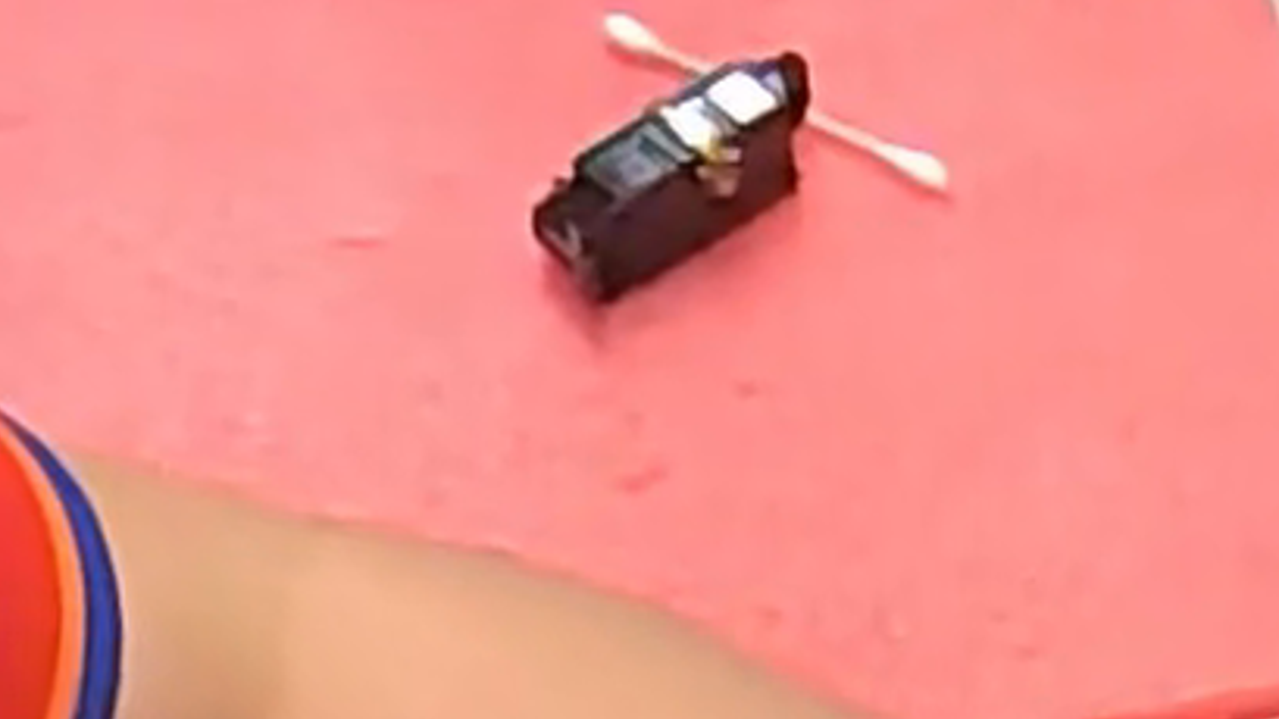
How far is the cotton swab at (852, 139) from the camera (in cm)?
43.7
